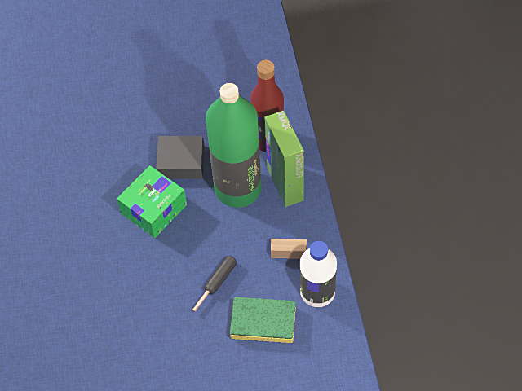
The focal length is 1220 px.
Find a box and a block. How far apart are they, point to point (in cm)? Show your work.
Box: pixel (180, 156), depth ≈ 225.8 cm
Block: pixel (287, 248), depth ≈ 216.0 cm
Offset in the image plane ≈ 25.7 cm
Depth offset = 225.8 - 216.0 = 9.8 cm
Total distance = sqrt(offset in the image plane^2 + depth offset^2) = sqrt(25.7^2 + 9.8^2) = 27.5 cm
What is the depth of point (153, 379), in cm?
207.5
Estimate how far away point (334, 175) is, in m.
3.099
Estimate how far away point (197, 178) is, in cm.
227.3
